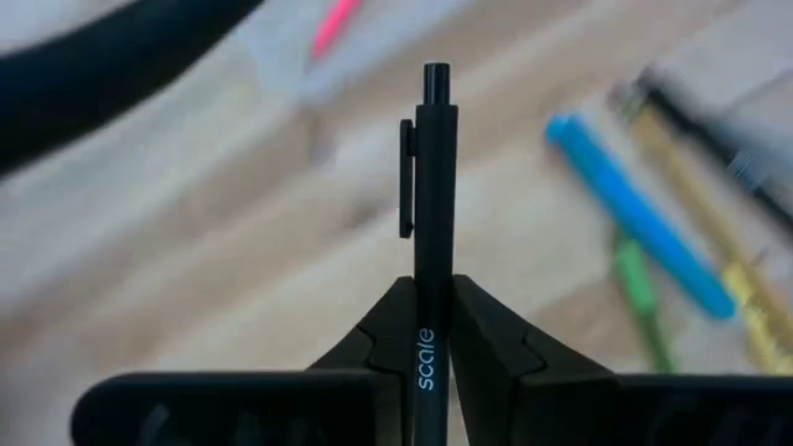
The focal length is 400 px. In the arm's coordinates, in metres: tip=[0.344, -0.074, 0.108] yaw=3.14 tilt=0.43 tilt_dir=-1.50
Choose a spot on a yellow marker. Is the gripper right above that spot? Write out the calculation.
Yellow marker: at (766, 316)
Going straight down, the gripper lands at: (425, 278)
Gap right in the picture ≈ 0.176 m
Gap up in the picture ≈ -0.020 m
Picture right, in the arm's axes = (cos(yaw), sin(yaw)) = (cos(3.14), sin(3.14)) = (-1.000, 0.002)
Picture up, in the arm's axes = (-sin(yaw), cos(yaw)) = (-0.002, -1.000)
Move = gap right × picture right + gap up × picture up = 0.176 × (-1.000, 0.002) + (-0.020) × (-0.002, -1.000) = (-0.176, 0.020) m
New position = tip + move = (0.344, -0.074) + (-0.176, 0.020) = (0.168, -0.054) m
Length of the move = √((-0.176)² + 0.020²) = 0.177 m
Lined up (within 0.02 m)? 0.177 ≥ 0.02, so no
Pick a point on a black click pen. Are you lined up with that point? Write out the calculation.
Black click pen: at (745, 162)
Going straight down, the gripper lands at: (425, 278)
Gap right in the picture ≈ 0.170 m
Gap up in the picture ≈ 0.060 m
Picture right, in the arm's axes = (cos(yaw), sin(yaw)) = (cos(3.14), sin(3.14)) = (-1.000, 0.002)
Picture up, in the arm's axes = (-sin(yaw), cos(yaw)) = (-0.002, -1.000)
Move = gap right × picture right + gap up × picture up = 0.170 × (-1.000, 0.002) + 0.060 × (-0.002, -1.000) = (-0.170, -0.060) m
New position = tip + move = (0.344, -0.074) + (-0.170, -0.060) = (0.174, -0.134) m
Length of the move = √((-0.170)² + (-0.060)²) = 0.180 m
Lined up (within 0.02 m)? 0.180 ≥ 0.02, so no
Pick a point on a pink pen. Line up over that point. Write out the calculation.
Pink pen: at (326, 31)
Going straight down, the gripper lands at: (425, 278)
Gap right in the picture ≈ -0.057 m
Gap up in the picture ≈ 0.144 m
Picture right, in the arm's axes = (cos(yaw), sin(yaw)) = (cos(3.14), sin(3.14)) = (-1.000, 0.002)
Picture up, in the arm's axes = (-sin(yaw), cos(yaw)) = (-0.002, -1.000)
Move = gap right × picture right + gap up × picture up = -0.057 × (-1.000, 0.002) + 0.144 × (-0.002, -1.000) = (0.057, -0.144) m
New position = tip + move = (0.344, -0.074) + (0.057, -0.144) = (0.401, -0.218) m
Length of the move = √(0.057² + (-0.144)²) = 0.155 m
Lined up before the move (within 0.02 m)? 0.155 ≥ 0.02, so no
